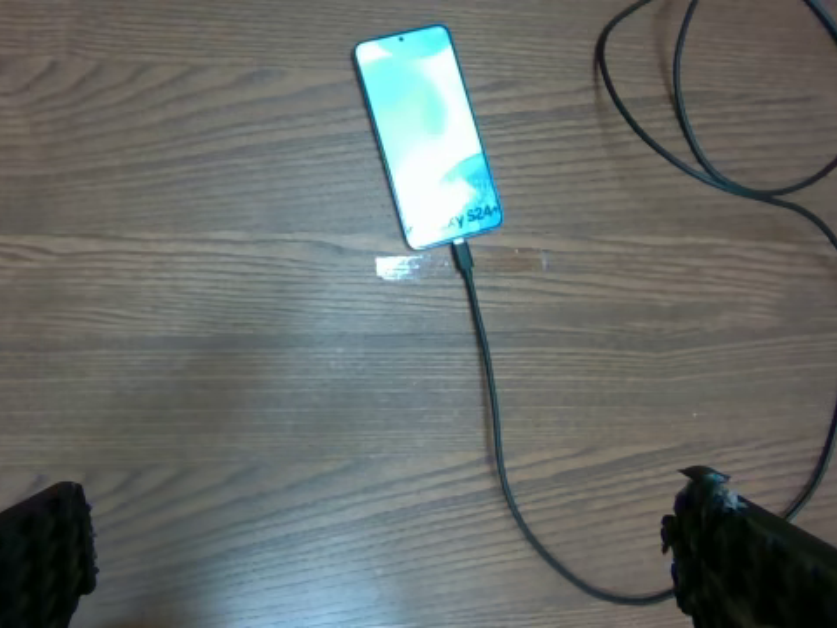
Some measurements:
Q1. Euclidean distance, fingertips → the phone at 412,84?
A1. 15 in

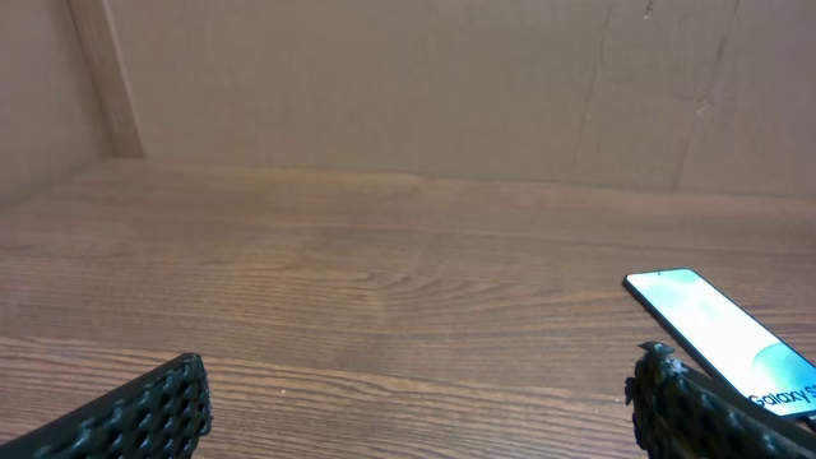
Q2. Euclidean distance, fingertips → the phone at 741,352?
A2. 13 in

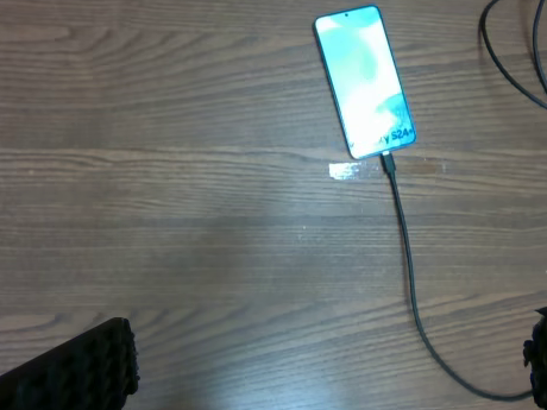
Q3. Euclidean distance, fingertips → the phone at 353,43?
A3. 15 in

